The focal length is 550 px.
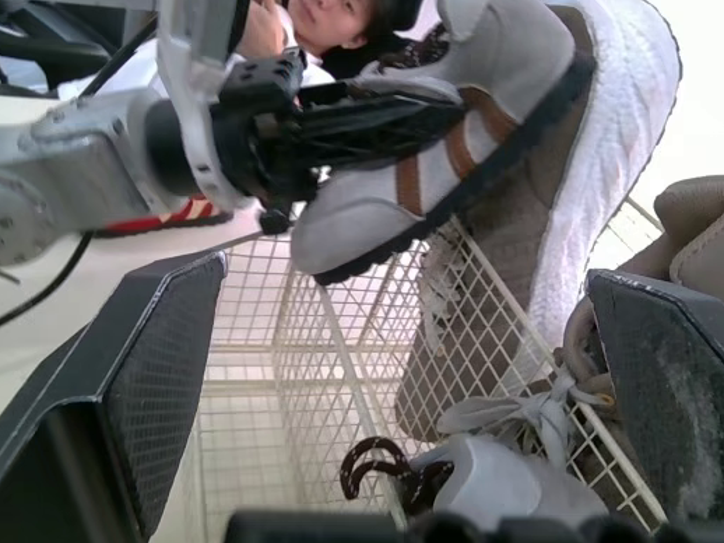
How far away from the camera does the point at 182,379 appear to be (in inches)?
3.20

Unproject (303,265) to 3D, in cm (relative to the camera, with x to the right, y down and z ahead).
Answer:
(-2.9, -0.3, 26.9)

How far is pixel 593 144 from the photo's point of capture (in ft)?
0.744

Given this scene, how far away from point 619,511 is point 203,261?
0.489ft

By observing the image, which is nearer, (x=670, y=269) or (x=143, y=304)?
(x=143, y=304)

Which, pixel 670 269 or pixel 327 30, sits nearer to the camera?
pixel 670 269

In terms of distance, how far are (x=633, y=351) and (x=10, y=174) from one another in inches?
9.65

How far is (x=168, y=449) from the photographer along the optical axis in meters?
0.076

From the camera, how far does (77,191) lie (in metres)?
0.238

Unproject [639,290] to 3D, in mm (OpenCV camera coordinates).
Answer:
(44, 3, 85)

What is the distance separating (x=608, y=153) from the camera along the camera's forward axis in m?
0.231

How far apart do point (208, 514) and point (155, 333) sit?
295 mm

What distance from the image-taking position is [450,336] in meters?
0.295

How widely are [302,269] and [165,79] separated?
10.6 centimetres

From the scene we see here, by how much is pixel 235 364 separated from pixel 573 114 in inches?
11.78

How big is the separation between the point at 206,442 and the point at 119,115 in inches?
8.81

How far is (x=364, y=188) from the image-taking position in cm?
24.7

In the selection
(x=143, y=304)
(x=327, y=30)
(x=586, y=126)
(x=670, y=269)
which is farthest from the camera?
(x=327, y=30)

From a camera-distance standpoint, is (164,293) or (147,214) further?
(147,214)

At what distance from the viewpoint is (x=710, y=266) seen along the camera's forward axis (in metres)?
0.147

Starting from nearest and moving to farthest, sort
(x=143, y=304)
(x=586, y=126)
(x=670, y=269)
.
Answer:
(x=143, y=304) < (x=670, y=269) < (x=586, y=126)

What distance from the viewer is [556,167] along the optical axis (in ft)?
0.767

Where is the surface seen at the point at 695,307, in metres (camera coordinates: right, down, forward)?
(0.047, 0.005, 0.075)
